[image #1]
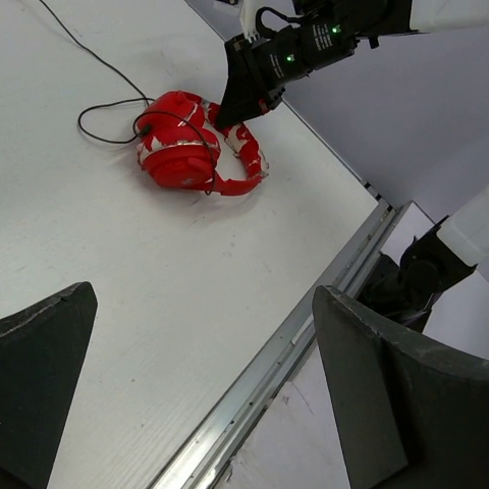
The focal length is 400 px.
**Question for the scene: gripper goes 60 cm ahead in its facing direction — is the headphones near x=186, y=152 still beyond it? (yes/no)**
No.

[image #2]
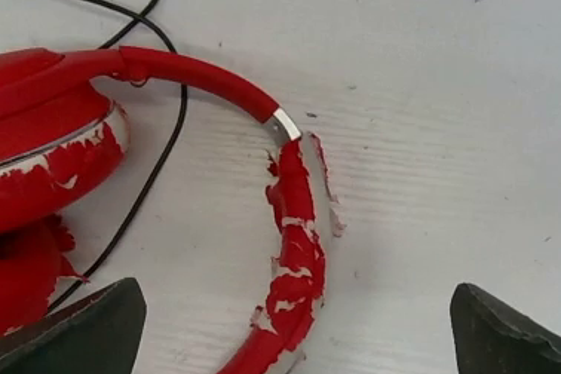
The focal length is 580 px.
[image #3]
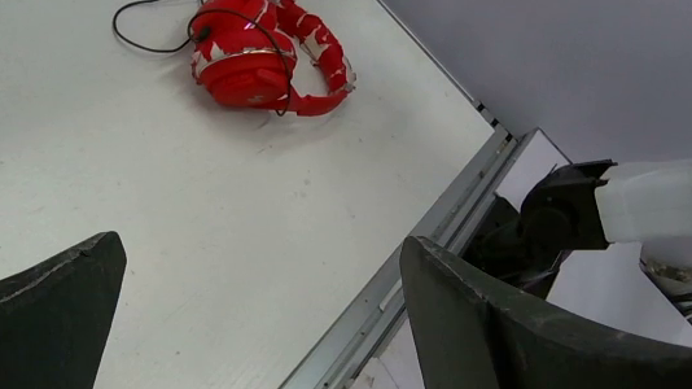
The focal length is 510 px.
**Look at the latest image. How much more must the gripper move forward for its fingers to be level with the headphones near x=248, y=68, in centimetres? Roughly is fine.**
27 cm.

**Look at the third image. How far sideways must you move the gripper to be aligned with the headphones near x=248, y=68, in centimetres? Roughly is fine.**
2 cm left.

